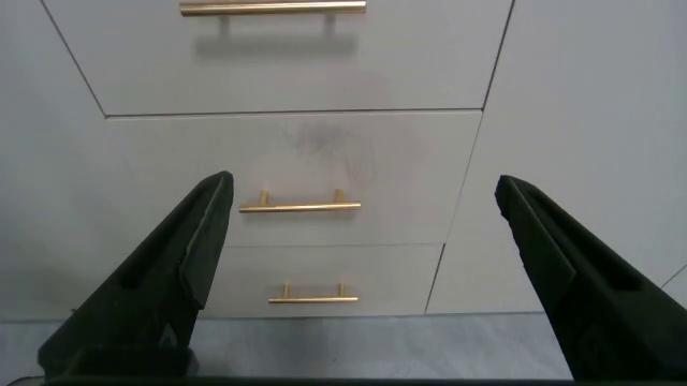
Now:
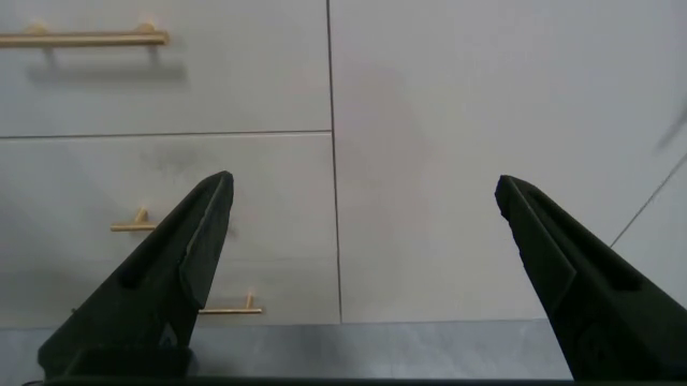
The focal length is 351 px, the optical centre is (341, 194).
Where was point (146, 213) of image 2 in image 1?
[267, 195]
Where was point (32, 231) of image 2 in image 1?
[149, 215]
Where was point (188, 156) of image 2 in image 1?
[331, 134]
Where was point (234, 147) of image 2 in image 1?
[380, 125]
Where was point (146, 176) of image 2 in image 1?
[282, 156]
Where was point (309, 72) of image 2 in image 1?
[481, 47]
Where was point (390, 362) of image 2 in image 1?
[467, 355]
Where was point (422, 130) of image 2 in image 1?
[569, 108]
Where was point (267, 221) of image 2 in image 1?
[385, 204]
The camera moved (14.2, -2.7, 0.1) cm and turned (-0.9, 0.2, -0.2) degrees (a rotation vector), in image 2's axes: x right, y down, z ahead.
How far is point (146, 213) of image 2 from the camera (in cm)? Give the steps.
In image 1: (267, 195)
Lens distortion: small
Corrected for the turn = (267, 195) rotated by (0.9, -0.2, 0.2) degrees = (266, 189)
Parallax in x = 266 - 146 = 120 px
Pixels from centre = 266 - 341 = -75 px
Depth = (focal length * move right - pixels from centre * move ahead) / parallax = (351 * 14.2 - (-75) * 0.1) / 120 = (4984.2 - (-7.5)) / 120 = 4991.7 / 120 = 41.6 cm
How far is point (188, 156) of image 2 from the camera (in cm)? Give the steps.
In image 1: (331, 134)
Lens distortion: small
Corrected for the turn = (331, 134) rotated by (0.9, -0.2, 0.2) degrees = (330, 128)
Parallax in x = 330 - 188 = 142 px
Pixels from centre = 330 - 341 = -11 px
Depth = (focal length * move right - pixels from centre * move ahead) / parallax = (351 * 14.2 - (-11) * 0.1) / 142 = (4984.2 - (-1.1)) / 142 = 4985.3 / 142 = 35.1 cm
